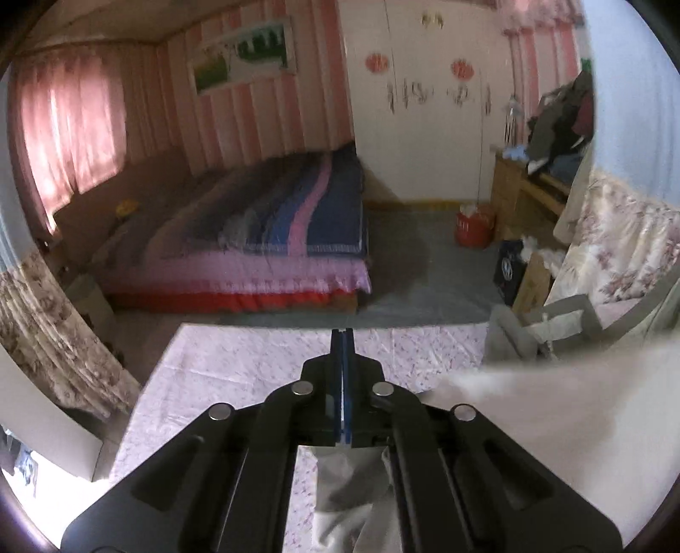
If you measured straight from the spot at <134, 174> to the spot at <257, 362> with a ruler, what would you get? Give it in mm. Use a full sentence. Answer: The vector from the spot at <134, 174> to the spot at <257, 362> has a length of 2829 mm.
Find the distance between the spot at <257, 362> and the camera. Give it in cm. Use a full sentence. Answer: The estimated depth of the spot at <257, 362> from the camera is 35.5 cm.
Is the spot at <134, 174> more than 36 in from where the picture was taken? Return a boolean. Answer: true
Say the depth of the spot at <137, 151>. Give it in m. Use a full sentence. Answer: The distance from the camera to the spot at <137, 151> is 2.025 m.
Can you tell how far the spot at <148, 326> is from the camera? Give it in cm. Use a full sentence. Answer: Along the camera's viewing axis, the spot at <148, 326> is 143.9 cm out.
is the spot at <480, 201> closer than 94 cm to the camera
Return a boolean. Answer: false
